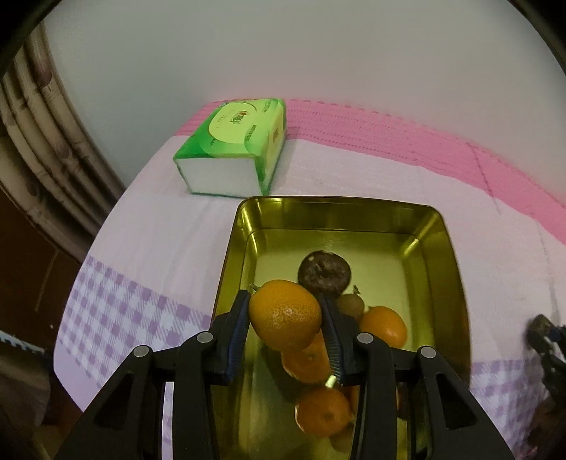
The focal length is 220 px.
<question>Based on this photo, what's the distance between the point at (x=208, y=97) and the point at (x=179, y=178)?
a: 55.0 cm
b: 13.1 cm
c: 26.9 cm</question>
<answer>c</answer>
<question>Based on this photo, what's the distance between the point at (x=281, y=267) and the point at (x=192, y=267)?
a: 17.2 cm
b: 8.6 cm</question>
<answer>b</answer>
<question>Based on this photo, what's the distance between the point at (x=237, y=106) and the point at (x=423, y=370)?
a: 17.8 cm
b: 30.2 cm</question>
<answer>b</answer>
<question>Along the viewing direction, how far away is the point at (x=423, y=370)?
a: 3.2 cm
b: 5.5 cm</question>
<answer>b</answer>
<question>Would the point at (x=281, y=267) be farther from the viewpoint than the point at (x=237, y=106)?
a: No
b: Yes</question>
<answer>a</answer>
